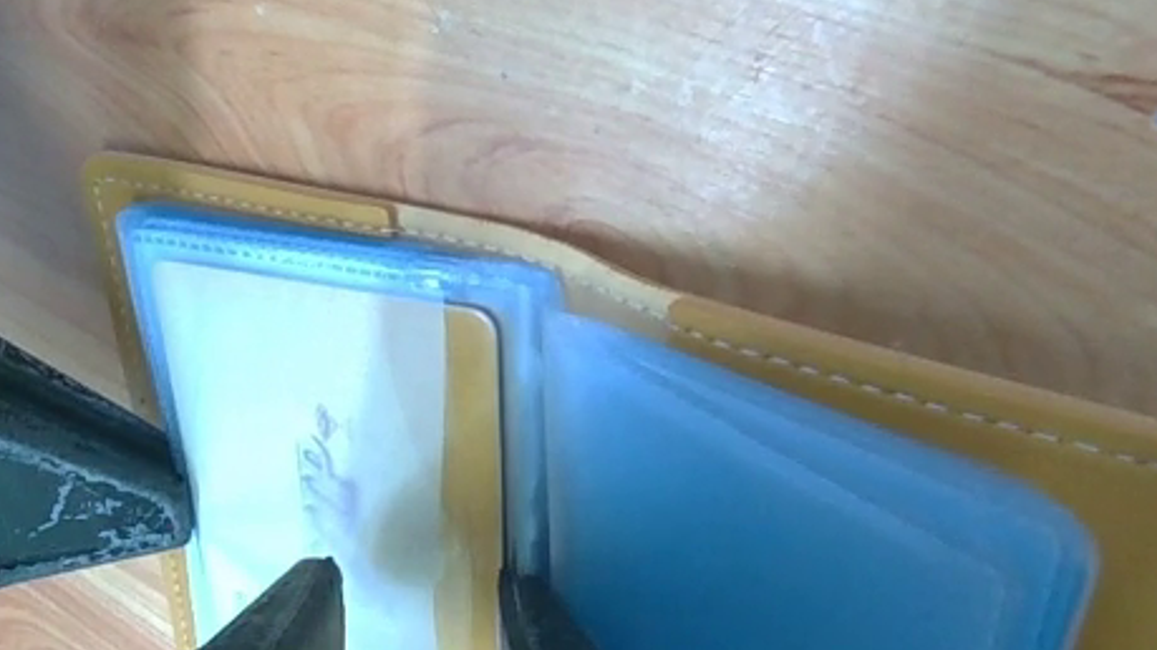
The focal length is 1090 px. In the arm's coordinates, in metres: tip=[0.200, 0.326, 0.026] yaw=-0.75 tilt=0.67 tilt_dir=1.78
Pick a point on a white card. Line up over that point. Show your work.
White card: pixel (283, 439)
Going straight down, the gripper lands at: (434, 571)
Gap right in the image ≈ -0.025 m
Gap up in the image ≈ 0.014 m
Image right, in the arm's axes = (cos(yaw), sin(yaw)) = (cos(-0.75), sin(-0.75)) = (0.732, -0.682)
Image up, in the arm's axes = (-sin(yaw), cos(yaw)) = (0.682, 0.732)
Move = gap right × image right + gap up × image up = -0.025 × (0.732, -0.682) + 0.014 × (0.682, 0.732) = (-0.009, 0.027) m
Goal = tip + move = (0.200, 0.326) + (-0.009, 0.027) = (0.191, 0.353) m
Distance to move = √((-0.009)² + 0.027²) = 0.028 m
Lined up to begin with (within 0.02 m)? 0.028 ≥ 0.02, so no
